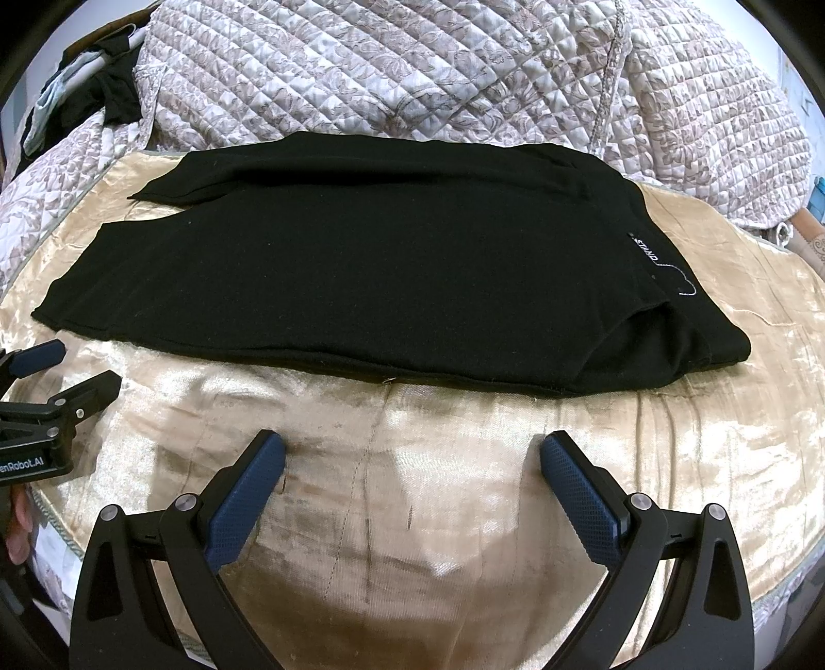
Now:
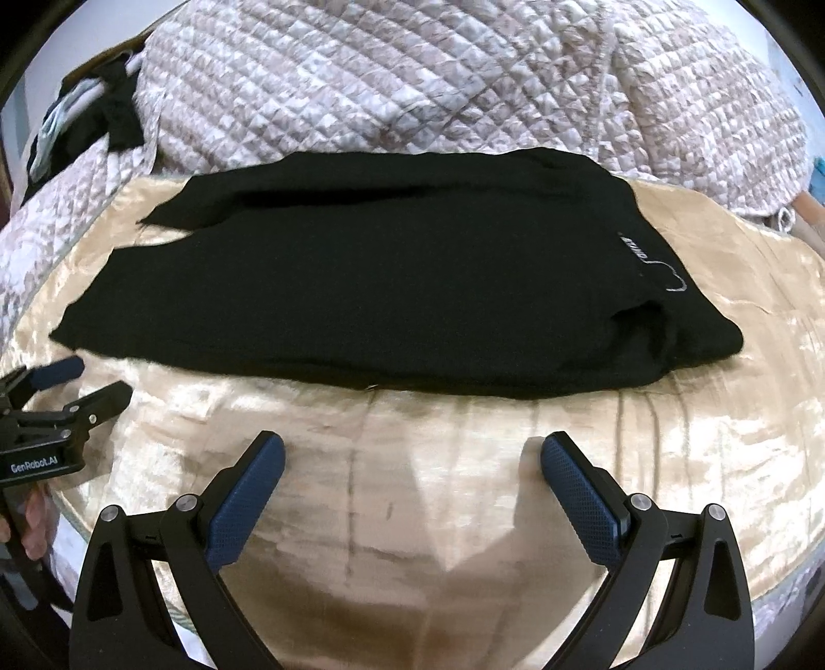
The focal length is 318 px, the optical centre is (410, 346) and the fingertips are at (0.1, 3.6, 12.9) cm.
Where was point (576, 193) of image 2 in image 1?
[582, 192]
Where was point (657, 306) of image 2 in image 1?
[670, 309]
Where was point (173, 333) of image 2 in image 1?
[163, 314]
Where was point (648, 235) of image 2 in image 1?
[656, 238]
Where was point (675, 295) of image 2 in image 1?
[687, 299]
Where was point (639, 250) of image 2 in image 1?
[650, 252]
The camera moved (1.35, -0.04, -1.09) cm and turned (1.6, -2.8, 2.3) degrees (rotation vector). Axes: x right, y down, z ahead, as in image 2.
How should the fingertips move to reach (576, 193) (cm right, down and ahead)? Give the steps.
In image 1: (582, 192)
Lens distortion: too large to triangulate
Depth by eye ≈ 23.7 cm
Right of the camera ≈ 15.1 cm
Down from the camera ≈ -13.9 cm
Offset = (right, down, depth) - fingertips = (15.1, -13.9, 23.7) - (0.1, 3.6, 12.9) = (15.0, -17.5, 10.8) cm
Between the fingers? no
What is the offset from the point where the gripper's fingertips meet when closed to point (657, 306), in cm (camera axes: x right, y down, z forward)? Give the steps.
In image 1: (670, 309)
Lens distortion: too large to triangulate
Depth by eye ≈ 14.5 cm
Right of the camera ≈ 14.6 cm
Down from the camera ≈ -2.4 cm
Offset = (right, down, depth) - fingertips = (14.6, -2.4, 14.5) - (0.1, 3.6, 12.9) = (14.5, -6.0, 1.6) cm
Between the fingers? no
